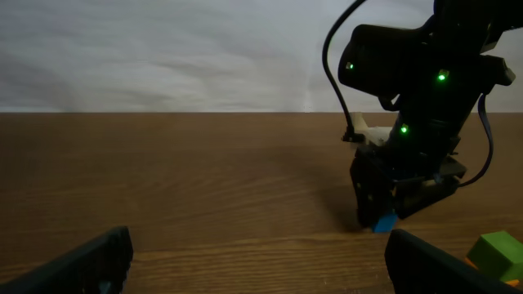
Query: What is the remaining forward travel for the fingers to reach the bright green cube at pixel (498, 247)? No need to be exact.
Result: 10 cm along the approach axis.
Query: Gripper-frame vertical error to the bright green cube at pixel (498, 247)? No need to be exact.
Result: Shift 10 cm down to line up.
